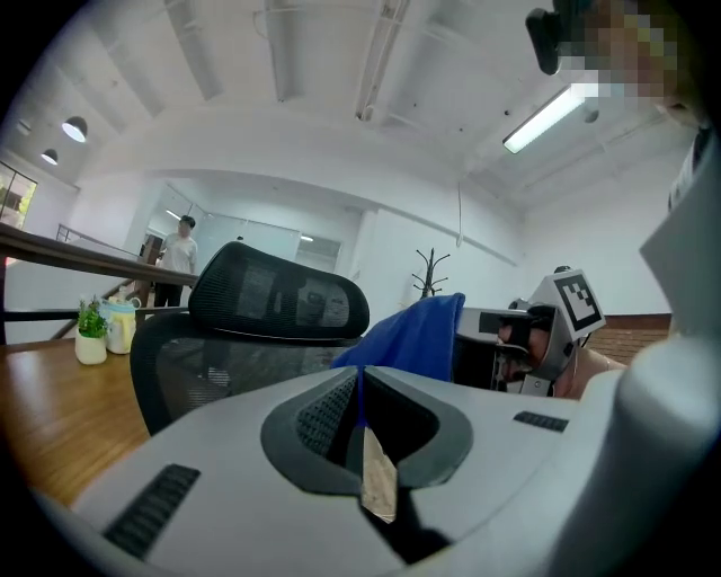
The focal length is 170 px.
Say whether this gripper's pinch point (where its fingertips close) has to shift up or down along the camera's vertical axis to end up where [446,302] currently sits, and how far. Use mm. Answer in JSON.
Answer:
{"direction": "up", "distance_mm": 37}

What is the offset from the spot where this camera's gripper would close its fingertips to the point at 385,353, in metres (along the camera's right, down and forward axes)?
(0.016, 0.008, 0.036)

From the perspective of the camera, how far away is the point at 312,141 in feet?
5.33

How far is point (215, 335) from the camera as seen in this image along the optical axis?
0.23 m

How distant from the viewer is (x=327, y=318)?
378 millimetres

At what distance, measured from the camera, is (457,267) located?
1845mm

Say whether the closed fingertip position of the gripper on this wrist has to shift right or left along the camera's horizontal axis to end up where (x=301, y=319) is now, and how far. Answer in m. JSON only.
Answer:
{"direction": "left", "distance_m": 0.128}

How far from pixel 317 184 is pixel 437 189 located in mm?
1459

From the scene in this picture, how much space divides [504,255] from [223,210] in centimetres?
546.5

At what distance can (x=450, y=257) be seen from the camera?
183.6cm

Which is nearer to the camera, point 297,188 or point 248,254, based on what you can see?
point 248,254

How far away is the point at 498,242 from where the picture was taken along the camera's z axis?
6.584 ft

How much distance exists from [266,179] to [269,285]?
193.2cm

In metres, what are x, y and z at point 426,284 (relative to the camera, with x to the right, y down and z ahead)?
(0.604, -0.007, 1.468)

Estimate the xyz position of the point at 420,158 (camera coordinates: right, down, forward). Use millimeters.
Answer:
(818, -1689, 1881)

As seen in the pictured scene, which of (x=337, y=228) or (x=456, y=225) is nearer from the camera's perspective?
(x=456, y=225)

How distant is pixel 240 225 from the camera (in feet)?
10.72

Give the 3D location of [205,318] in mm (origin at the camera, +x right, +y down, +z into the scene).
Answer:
(-223, 48, 196)

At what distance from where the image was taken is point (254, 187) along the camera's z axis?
2978 millimetres

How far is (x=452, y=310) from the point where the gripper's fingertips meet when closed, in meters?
0.09

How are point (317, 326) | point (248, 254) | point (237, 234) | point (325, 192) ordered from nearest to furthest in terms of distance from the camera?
point (248, 254) → point (317, 326) → point (325, 192) → point (237, 234)

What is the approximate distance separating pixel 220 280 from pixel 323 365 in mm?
281

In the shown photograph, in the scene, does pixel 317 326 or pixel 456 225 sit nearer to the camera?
pixel 317 326

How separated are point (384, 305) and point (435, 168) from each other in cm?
194.9

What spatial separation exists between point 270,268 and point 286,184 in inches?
70.99

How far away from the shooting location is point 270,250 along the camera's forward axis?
3.37m

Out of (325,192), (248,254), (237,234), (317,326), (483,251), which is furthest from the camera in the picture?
(237,234)
